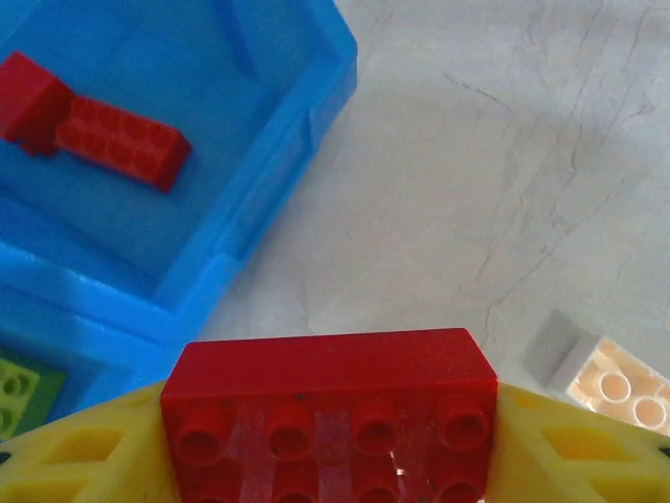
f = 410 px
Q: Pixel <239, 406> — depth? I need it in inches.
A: 2.9 in
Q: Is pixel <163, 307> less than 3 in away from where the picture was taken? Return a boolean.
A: false
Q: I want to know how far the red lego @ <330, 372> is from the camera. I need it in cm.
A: 7.8 cm
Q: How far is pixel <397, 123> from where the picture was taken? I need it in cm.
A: 23.2 cm
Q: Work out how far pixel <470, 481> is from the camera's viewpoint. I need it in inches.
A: 3.0 in
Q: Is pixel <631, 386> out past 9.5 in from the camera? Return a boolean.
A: false
